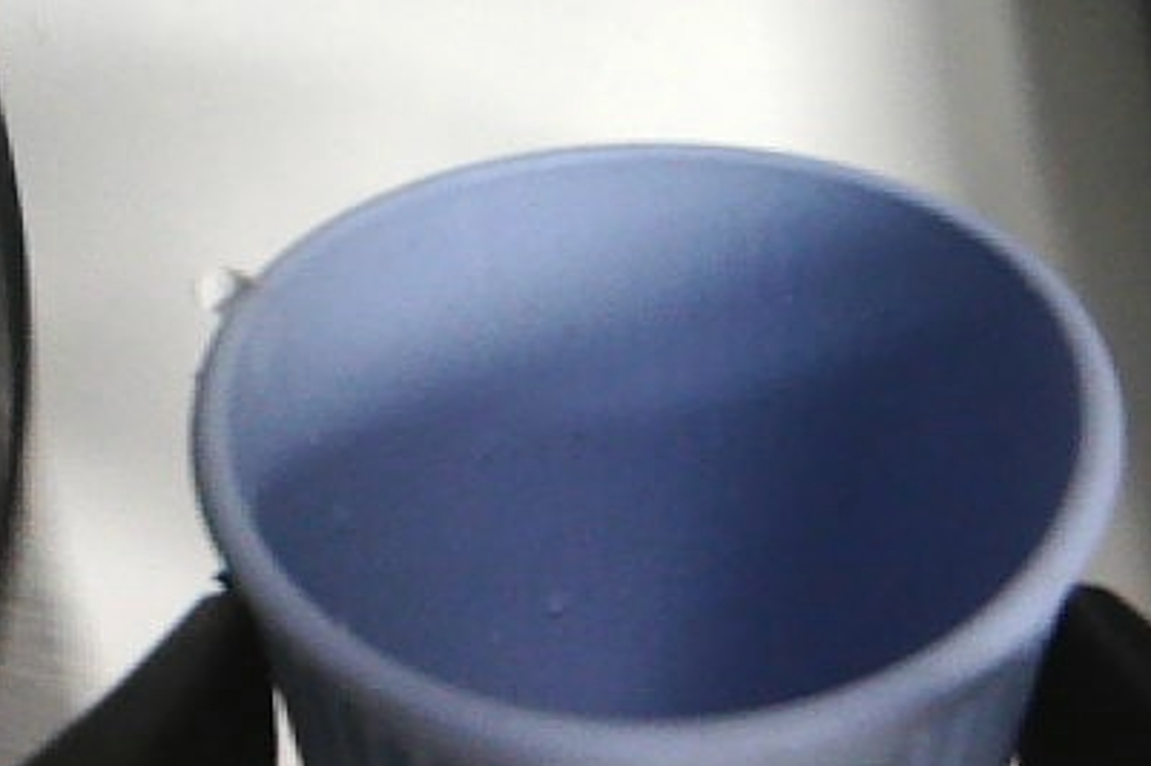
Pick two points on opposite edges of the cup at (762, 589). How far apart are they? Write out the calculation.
True size ≈ 6.5 cm
Opposite edges: (239, 589), (1066, 589)
Size in pixels = 1066 − 239 = 827 px
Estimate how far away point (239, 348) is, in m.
0.14
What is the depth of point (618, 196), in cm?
16.4
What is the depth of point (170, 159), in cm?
39.2
